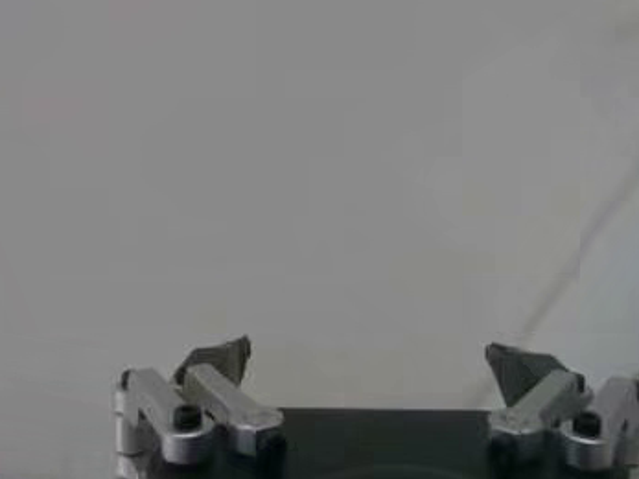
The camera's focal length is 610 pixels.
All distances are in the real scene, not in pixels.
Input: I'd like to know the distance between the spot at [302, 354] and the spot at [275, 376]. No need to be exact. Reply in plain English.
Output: About 41mm apart.
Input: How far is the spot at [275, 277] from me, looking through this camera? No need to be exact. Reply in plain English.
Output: Looks like 657mm.
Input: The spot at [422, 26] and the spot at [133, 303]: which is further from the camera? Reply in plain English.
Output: The spot at [133, 303] is further away.
